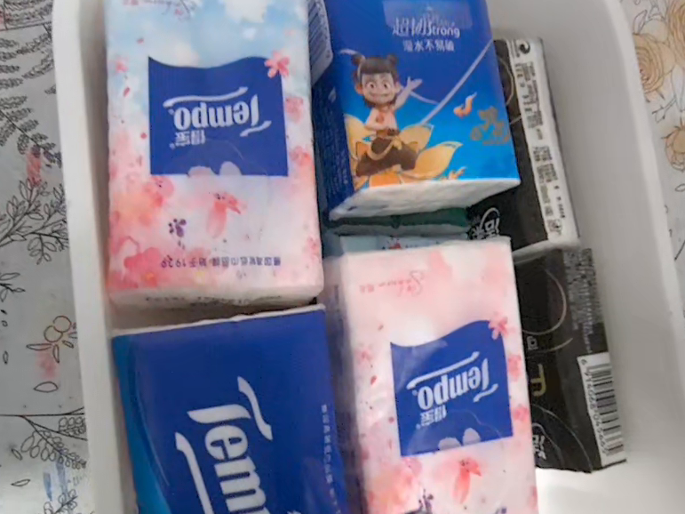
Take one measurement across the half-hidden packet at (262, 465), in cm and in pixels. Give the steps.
Actual size ~ 5.0 cm
Edge pixels: (134, 483), (340, 455)
Size in pixels = sqrt((340 - 134)**2 + (483 - 455)**2) = 208 px
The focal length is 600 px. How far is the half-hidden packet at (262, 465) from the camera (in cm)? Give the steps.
Distance = focal length * actual size / size in pixels = 600 * 5.0 / 208 = 14.4 cm
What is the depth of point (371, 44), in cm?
17.4
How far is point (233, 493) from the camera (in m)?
0.14
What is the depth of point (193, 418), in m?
0.14
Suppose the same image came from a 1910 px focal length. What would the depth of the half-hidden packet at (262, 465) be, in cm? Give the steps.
Distance = focal length * actual size / size in pixels = 1910 * 5.0 / 208 = 45.9 cm
